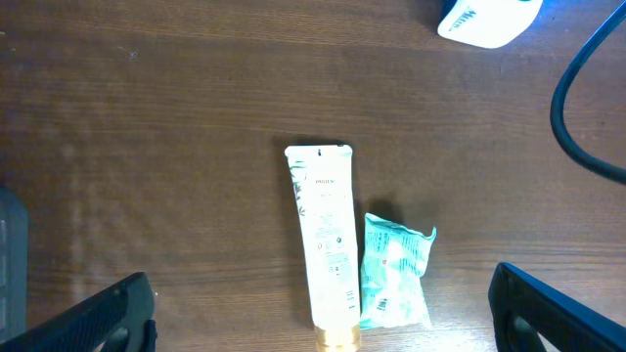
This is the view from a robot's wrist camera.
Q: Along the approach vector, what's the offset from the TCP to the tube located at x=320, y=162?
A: I'd say 24.1 centimetres.
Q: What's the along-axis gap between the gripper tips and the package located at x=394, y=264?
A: 18.5 centimetres ahead.
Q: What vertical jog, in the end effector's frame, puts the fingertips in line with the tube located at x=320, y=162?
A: In the end effector's frame, the vertical correction needed to align with the tube located at x=320, y=162 is 6.5 centimetres down.
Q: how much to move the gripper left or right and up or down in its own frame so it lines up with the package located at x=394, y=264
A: Shift 8.4 centimetres to the right and 15.5 centimetres down.
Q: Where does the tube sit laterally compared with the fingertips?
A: Roughly 0.7 centimetres to the right.
